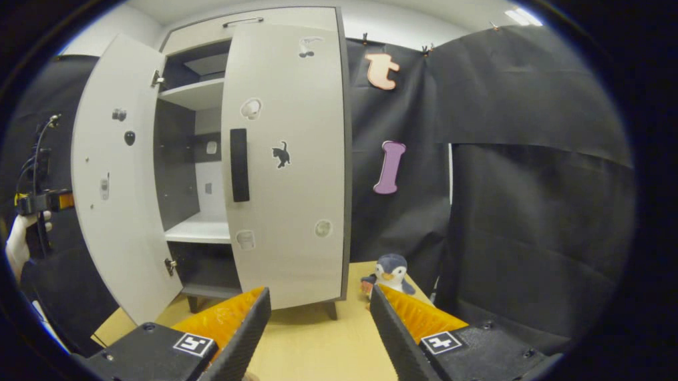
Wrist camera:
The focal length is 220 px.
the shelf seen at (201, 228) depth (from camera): 51.3cm.
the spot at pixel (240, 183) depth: 36.9cm.
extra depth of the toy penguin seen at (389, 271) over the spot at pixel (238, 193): 21.9cm.
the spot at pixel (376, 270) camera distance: 62.6cm.
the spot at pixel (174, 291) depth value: 41.3cm.
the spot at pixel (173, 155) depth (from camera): 49.1cm.
